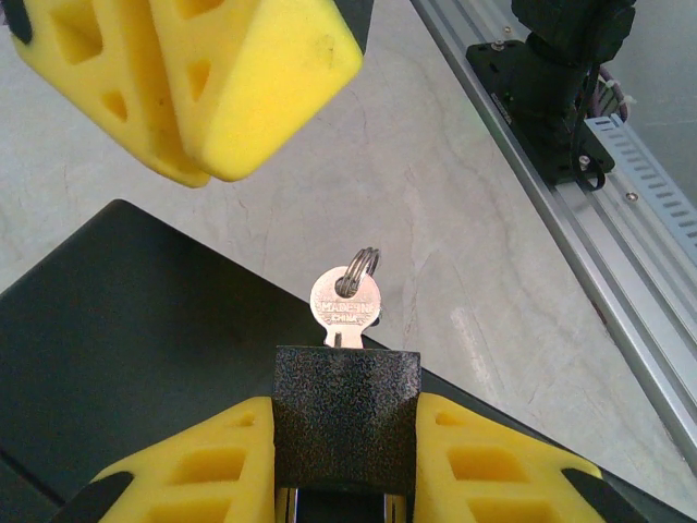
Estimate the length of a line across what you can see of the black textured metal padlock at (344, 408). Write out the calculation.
True span ~ 2.6 cm
Endpoints: (340, 489), (348, 349)
Span in pixels = sqrt((348 - 340)**2 + (489 - 349)**2) = 140 px
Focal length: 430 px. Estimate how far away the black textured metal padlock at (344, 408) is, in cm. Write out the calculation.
Depth = focal length * true span / span in pixels = 430 * 2.6 / 140 = 8.0 cm
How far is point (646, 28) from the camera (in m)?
0.49
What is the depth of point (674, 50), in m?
0.48
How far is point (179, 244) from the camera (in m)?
0.13
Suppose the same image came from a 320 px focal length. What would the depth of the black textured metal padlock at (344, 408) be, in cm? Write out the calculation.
Depth = focal length * true span / span in pixels = 320 * 2.6 / 140 = 5.9 cm
